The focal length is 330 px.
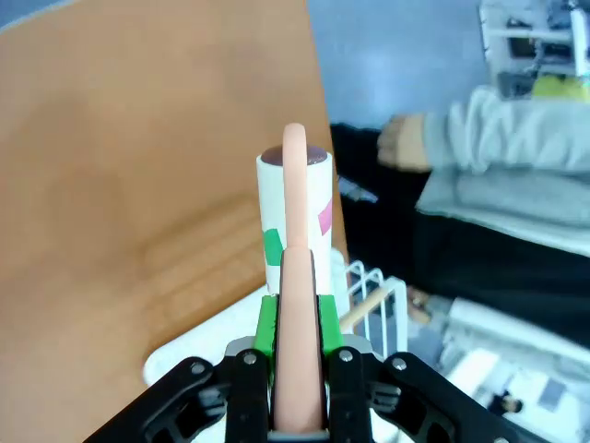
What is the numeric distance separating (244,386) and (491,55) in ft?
9.162

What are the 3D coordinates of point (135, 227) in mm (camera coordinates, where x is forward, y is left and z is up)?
(306, 156, -1)

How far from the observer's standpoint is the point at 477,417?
0.072 meters

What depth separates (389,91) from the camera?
1.555 meters

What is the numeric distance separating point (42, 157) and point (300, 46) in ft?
1.007

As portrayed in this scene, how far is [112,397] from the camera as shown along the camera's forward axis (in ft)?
1.070

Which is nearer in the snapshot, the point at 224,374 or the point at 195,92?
the point at 224,374

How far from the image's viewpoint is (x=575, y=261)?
13.95 inches

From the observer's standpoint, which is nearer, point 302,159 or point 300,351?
point 300,351

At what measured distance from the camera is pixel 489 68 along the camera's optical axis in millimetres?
2077

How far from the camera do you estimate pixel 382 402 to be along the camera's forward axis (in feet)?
0.329

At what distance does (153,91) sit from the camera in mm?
281

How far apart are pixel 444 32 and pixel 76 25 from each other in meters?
2.189

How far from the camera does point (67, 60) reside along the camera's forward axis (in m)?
0.221

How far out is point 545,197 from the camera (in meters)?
0.379

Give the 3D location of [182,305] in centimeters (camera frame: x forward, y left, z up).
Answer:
(36.2, 12.7, -9.0)

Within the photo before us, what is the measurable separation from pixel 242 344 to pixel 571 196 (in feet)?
1.544

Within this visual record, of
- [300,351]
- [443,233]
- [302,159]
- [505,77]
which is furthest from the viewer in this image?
[505,77]

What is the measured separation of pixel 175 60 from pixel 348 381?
0.312m

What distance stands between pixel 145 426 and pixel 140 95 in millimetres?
287

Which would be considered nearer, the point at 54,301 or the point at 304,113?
the point at 54,301

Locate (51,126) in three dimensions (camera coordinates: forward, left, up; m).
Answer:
(0.230, 0.213, 0.087)

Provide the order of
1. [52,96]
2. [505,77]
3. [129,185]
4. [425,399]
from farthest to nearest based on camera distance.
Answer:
1. [505,77]
2. [129,185]
3. [52,96]
4. [425,399]
